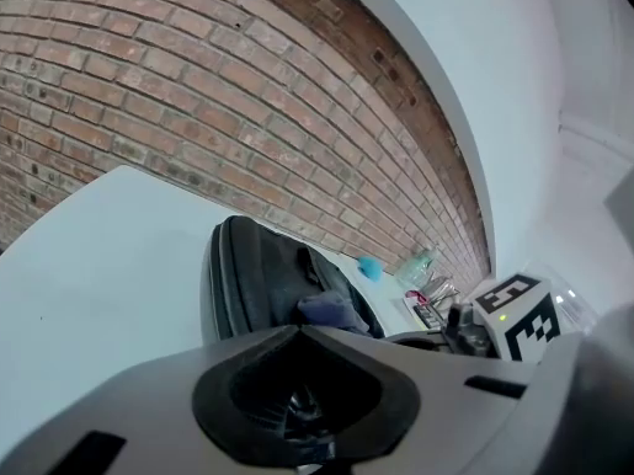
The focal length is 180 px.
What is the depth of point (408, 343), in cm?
16.4
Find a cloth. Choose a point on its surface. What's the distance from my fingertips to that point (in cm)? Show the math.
Where the fingertips would meet: at (308, 324), depth ≈ 11.0 cm
Cloth: at (334, 310), depth ≈ 17.5 cm
Ahead = object depth − fingertip depth = 17.5 − 11.0 = 6.5 cm
Right of the fingertips ≈ 3.0 cm
Down from the fingertips ≈ 1.8 cm
Straight-line distance = √(ahead² + right² + down²) = √(6.5² + 3.0² + 1.8²) = 7.4 cm
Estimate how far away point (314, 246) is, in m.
0.71
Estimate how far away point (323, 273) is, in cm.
29.3
